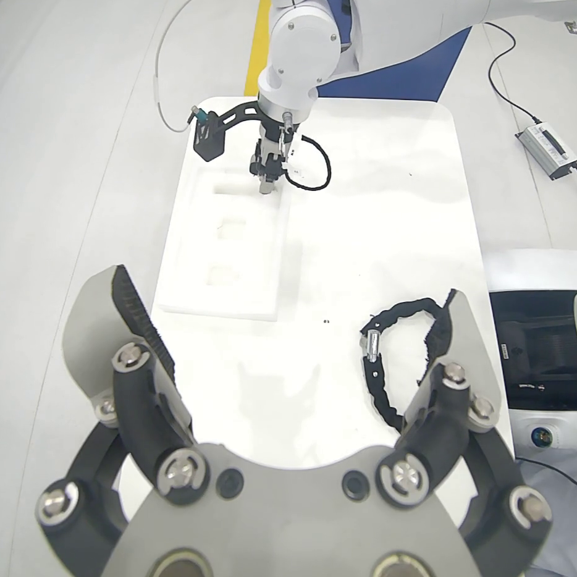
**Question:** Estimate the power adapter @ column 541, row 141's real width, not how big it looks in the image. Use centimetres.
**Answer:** 15.2

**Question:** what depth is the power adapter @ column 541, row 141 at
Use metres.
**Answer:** 1.329

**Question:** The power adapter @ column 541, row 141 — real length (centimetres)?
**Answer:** 28.5

